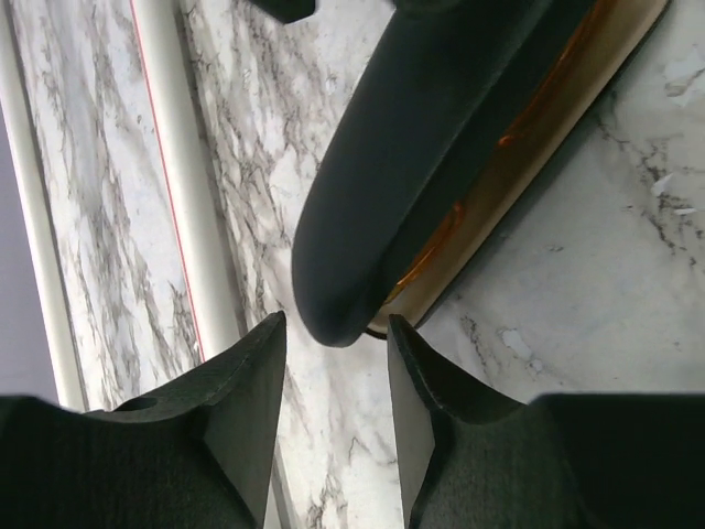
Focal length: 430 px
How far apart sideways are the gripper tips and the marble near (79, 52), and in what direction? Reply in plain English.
25.6 cm left to line up with the marble near (79, 52).
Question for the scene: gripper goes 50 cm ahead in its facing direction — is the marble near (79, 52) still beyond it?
No.
